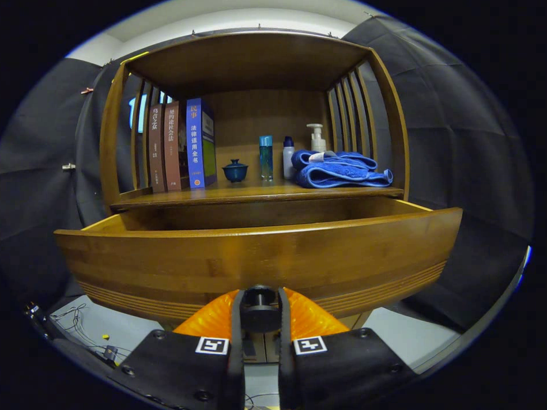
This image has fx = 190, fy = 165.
[request] Depth of the small blue lidded cup at <235, 170> from the viewer? Use millimetres.
[reply] 476 mm.
[request] The small blue lidded cup at <235, 170> to the point at <176, 136>, how far? Use millimetres.
[reply] 183 mm.
[request] Depth order question: does the folded blue towel at <340, 169> come after the point at <280, 130> going away from the camera?
[reply] No.
[request] Checking: how far is the pump bottle at <316, 137> from my camera right now? Use millimetres.
[reply] 497 mm.
[request] Say the depth of the countertop at <248, 193>. Use millimetres.
[reply] 289 mm.
